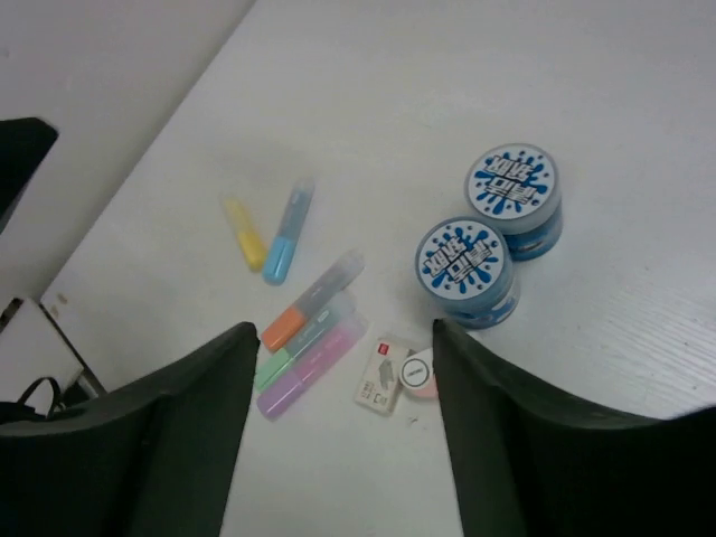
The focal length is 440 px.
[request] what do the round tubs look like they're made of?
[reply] They look like translucent plastic.
[request] Kindly provide the distance between point [642, 59] and the point at [422, 375]. Measure in cm. Number only.
[reply] 32.4
[request] What depth would a depth sensor at the camera report for the white eraser at [380, 375], in cm? Number only.
[reply] 36.3
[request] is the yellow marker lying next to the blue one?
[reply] Yes, the yellow and blue ones are side by side.
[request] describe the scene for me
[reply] A pale tabletop seen from above, with dark gripper fingers coming in at the bottom. Several colored highlighter-style pens lie toward the left, two round tubs with splat-pattern lids sit on the right, and a couple of small white items are near the gripper.
[request] What's the depth of the point at [422, 375] in this frame, in cm? Number only.
[reply] 34.7
